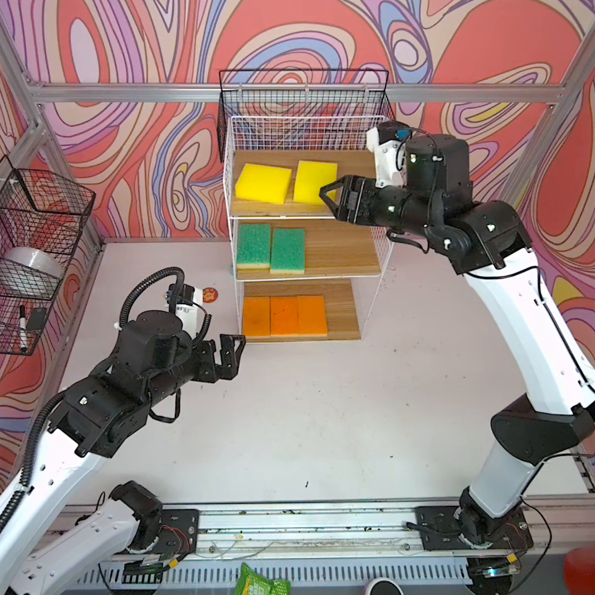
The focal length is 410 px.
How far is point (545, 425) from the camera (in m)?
0.445
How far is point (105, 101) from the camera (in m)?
0.951
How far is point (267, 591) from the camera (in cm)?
67.6
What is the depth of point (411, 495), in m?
0.790
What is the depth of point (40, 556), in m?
0.507
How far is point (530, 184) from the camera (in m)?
1.090
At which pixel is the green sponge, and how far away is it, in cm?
(254, 245), 85.2 cm
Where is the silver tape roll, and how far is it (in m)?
(34, 265), 0.734 m
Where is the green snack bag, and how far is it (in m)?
(250, 582), 0.683 m
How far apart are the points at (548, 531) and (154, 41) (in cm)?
117.1
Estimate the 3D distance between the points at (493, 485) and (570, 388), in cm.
25.8
